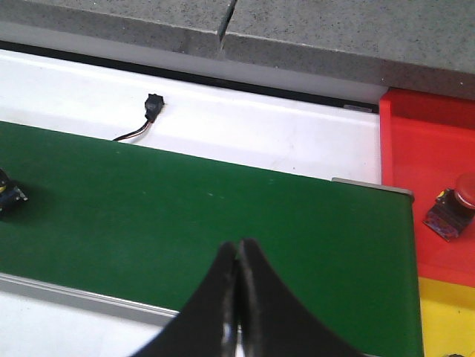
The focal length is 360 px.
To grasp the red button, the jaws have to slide right.
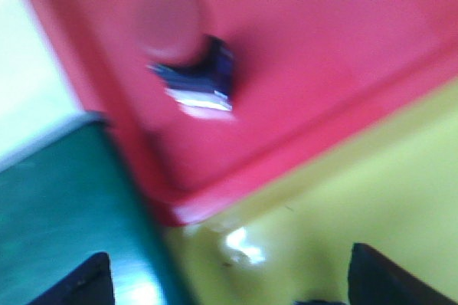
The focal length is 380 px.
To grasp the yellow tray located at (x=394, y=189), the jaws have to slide right.
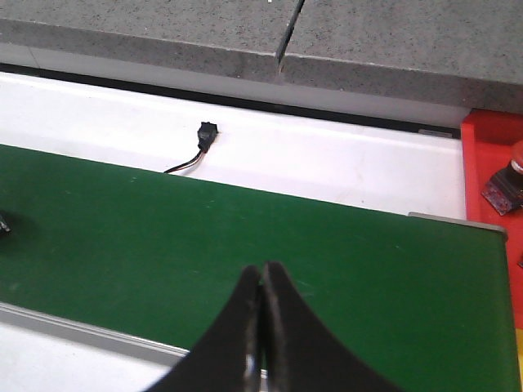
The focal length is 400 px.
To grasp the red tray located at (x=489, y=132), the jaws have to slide right.
